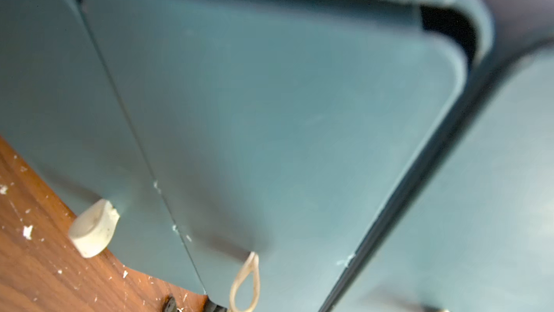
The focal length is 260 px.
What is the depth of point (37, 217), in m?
0.135
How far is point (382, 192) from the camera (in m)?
0.063
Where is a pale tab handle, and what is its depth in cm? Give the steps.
Location: (93, 226)
Endpoints: (83, 212), (107, 244)
Size in pixels = √((107 - 83)² + (244 - 212)²) = 40 px
Actual size ≈ 1.7 cm
Depth = focal length × actual size / size in pixels = 260 × 1.7 / 40 = 11.1 cm
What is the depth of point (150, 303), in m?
0.270
